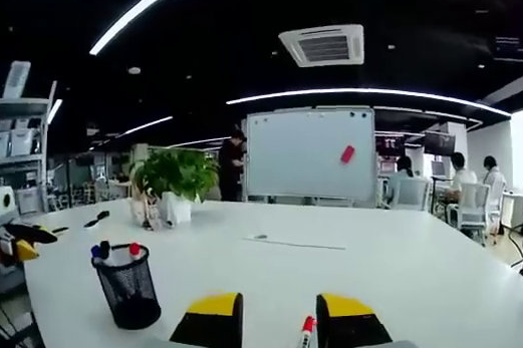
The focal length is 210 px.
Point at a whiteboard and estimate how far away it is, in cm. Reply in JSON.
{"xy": [297, 145], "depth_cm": 140.6}
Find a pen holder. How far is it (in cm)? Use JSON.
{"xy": [125, 276], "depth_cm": 19.9}
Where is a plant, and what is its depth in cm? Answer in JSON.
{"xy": [186, 172], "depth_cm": 72.0}
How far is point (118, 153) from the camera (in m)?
4.838
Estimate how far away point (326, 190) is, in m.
1.379
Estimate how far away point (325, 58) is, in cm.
233.0
